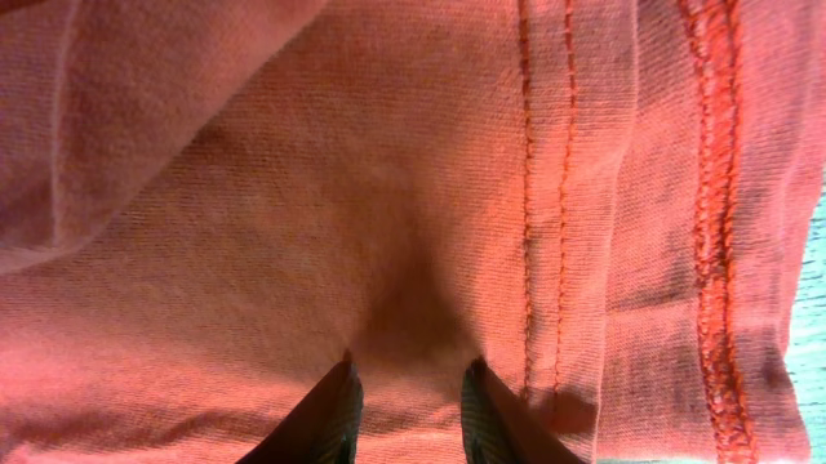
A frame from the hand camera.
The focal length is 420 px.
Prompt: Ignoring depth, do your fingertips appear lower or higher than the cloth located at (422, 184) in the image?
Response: lower

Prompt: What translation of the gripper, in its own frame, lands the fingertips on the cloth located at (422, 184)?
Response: right: 3 millimeters, up: 46 millimeters, forward: 6 millimeters

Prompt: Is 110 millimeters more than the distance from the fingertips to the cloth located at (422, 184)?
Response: yes

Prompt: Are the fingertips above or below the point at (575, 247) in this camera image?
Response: below

